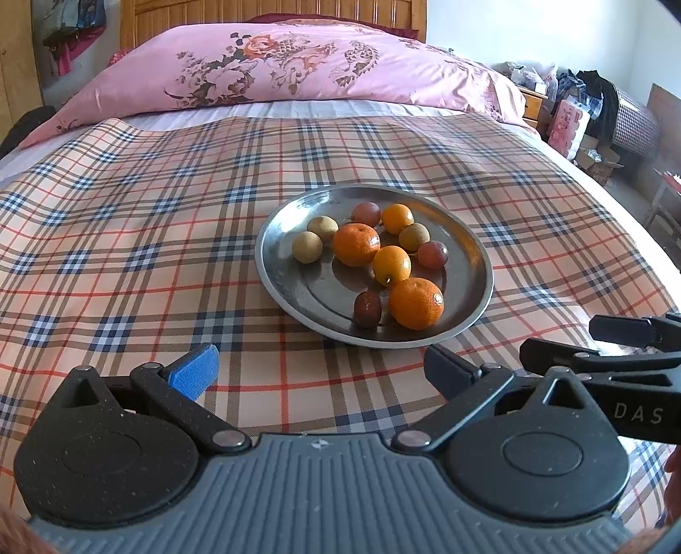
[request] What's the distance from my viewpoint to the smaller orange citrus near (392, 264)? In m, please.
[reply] Its depth is about 0.258 m.
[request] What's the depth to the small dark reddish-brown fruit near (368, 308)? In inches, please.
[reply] The small dark reddish-brown fruit near (368, 308) sits about 9.3 in away.
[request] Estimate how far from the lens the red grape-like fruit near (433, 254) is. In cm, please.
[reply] Looks like 28.2 cm.
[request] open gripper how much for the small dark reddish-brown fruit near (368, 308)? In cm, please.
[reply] My estimate is 2.1 cm.
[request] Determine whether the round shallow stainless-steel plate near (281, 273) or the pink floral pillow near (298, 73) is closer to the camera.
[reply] Looks like the round shallow stainless-steel plate.
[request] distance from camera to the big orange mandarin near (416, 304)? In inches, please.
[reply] 8.9 in.
